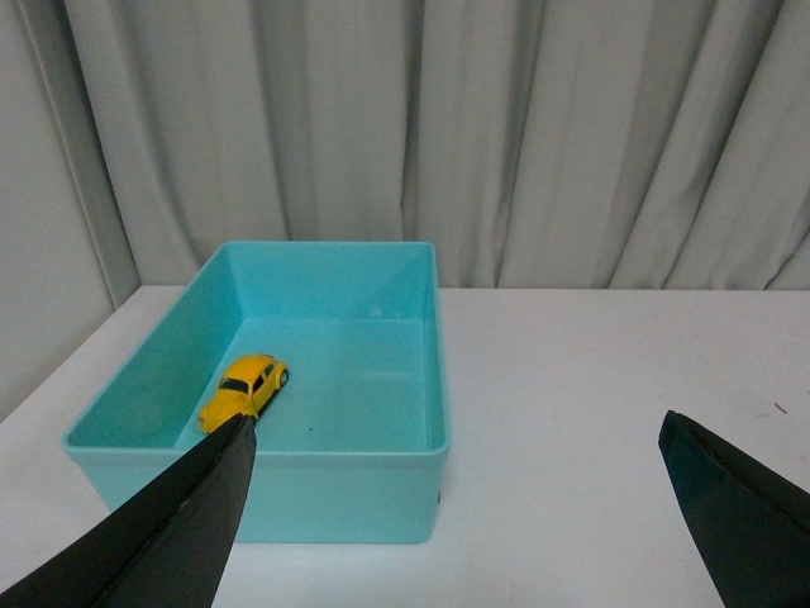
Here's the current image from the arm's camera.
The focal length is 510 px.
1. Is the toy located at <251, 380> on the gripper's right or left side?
Left, as far as I can tell.
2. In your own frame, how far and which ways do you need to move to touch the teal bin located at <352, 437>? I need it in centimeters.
Shift 5.4 cm left, 24.8 cm down and 25.1 cm forward.
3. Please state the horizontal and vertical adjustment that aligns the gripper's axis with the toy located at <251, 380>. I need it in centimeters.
To center the toy located at <251, 380> on the tool axis, the gripper moves 14.2 cm left and 20.2 cm down.
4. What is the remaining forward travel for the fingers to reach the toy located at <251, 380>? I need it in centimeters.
Something like 27.3 cm.
